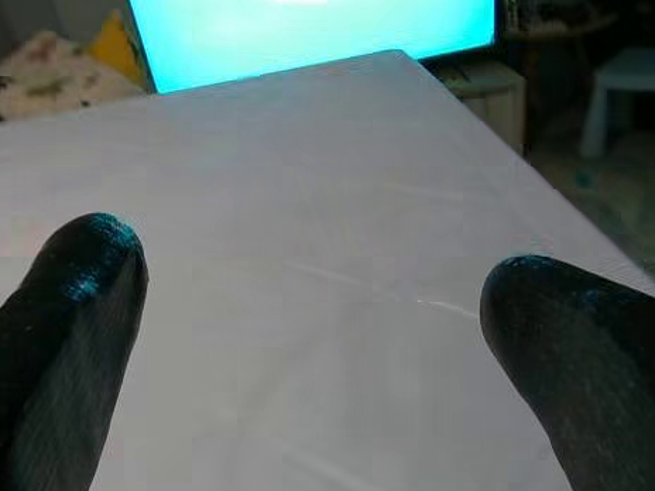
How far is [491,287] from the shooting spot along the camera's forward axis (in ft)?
0.349

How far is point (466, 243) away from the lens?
0.337m

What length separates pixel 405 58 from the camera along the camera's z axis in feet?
2.646

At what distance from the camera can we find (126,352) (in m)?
0.094

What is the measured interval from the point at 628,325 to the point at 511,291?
0.026m

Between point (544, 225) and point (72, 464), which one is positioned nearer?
point (72, 464)

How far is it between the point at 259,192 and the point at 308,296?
0.473 feet

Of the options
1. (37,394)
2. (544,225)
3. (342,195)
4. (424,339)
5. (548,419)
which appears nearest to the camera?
(37,394)

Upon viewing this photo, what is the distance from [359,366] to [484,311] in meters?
0.159

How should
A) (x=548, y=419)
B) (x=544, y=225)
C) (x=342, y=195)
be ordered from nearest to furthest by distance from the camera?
1. (x=548, y=419)
2. (x=544, y=225)
3. (x=342, y=195)

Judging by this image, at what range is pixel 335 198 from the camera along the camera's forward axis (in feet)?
1.338

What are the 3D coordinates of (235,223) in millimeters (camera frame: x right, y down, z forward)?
(-65, -16, 400)

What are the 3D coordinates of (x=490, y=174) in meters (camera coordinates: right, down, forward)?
(0.110, -0.049, 0.404)

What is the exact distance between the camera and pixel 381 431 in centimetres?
23.1

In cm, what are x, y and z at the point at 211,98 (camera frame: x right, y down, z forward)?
(-17.3, -21.8, 83.8)

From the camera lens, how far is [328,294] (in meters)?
0.314

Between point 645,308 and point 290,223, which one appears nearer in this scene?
point 645,308

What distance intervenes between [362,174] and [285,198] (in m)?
0.061

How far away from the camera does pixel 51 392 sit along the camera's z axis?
0.062 m

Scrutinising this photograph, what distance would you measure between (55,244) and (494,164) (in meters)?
0.368

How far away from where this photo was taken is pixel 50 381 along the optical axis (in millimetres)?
61

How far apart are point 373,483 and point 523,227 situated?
18.7 cm

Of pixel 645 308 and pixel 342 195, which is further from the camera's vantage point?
pixel 342 195
